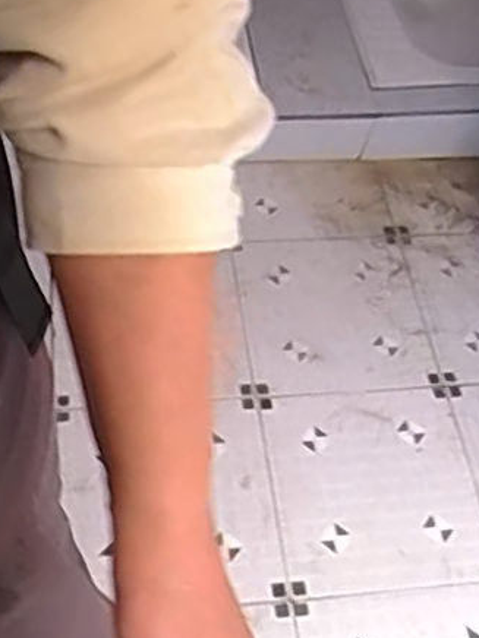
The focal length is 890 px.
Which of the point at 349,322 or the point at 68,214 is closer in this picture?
the point at 68,214

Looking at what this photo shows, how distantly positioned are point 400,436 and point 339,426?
9.3 cm

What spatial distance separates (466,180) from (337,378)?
1.631 feet

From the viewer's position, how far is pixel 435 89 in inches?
61.49

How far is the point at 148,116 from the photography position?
0.303 m

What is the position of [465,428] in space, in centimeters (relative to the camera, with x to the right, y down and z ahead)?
(33.7, 16.1, 134.8)

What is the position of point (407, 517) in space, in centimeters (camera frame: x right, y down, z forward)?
(23.5, 27.6, 126.6)

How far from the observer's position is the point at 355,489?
128.1cm

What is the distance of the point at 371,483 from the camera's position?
1.289 meters

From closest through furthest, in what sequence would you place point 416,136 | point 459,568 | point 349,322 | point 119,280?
point 119,280 → point 459,568 → point 349,322 → point 416,136

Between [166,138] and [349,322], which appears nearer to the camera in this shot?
[166,138]

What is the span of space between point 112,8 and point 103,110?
0.034 meters

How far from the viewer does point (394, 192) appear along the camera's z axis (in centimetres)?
158.6

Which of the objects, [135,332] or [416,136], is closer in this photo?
[135,332]

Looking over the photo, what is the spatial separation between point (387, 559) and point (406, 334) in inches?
14.32

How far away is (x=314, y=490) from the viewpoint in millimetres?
1273

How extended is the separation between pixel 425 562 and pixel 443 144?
28.97 inches

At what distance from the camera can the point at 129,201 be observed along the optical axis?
314 mm

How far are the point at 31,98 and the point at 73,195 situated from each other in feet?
0.122

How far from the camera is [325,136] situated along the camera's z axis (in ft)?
5.247

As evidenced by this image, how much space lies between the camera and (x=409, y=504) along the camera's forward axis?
4.186 feet

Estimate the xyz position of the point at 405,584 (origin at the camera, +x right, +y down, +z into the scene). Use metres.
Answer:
(0.219, 0.351, 1.208)

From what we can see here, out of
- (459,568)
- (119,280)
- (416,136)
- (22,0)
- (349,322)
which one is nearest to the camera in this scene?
(22,0)
